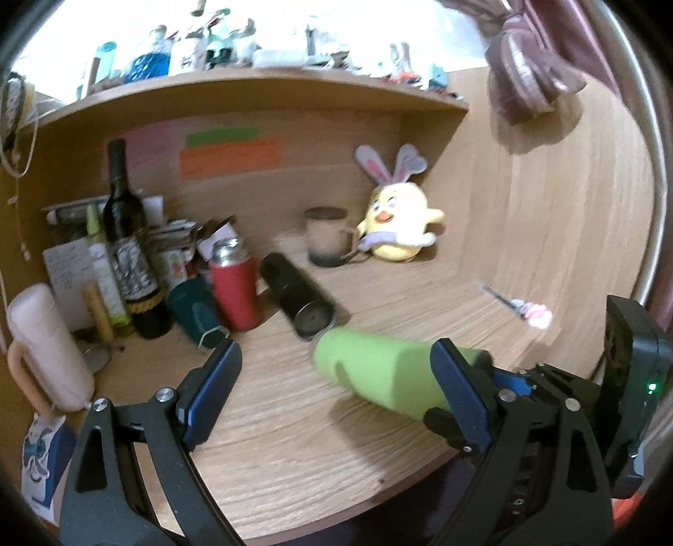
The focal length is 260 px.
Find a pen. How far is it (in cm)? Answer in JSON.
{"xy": [516, 308], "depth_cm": 38.2}
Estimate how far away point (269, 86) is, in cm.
27.9
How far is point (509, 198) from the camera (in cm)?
37.8
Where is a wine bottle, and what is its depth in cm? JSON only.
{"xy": [125, 234], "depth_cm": 25.1}
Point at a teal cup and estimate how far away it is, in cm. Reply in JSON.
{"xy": [195, 311], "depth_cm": 29.7}
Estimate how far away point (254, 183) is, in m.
0.490
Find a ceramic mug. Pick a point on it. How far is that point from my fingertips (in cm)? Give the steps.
Where the fingertips would meet: pixel (336, 339), depth ≈ 13.1 cm
Ceramic mug: pixel (326, 241), depth ≈ 51.9 cm
Forward = object depth − fingertip depth = 51.9 − 13.1 = 38.8 cm
Right of the fingertips ≈ -2.1 cm
Down from the fingertips ≈ -9.7 cm
Straight-line distance = √(forward² + right² + down²) = √(38.8² + (-2.1)² + (-9.7)²) = 40.0 cm
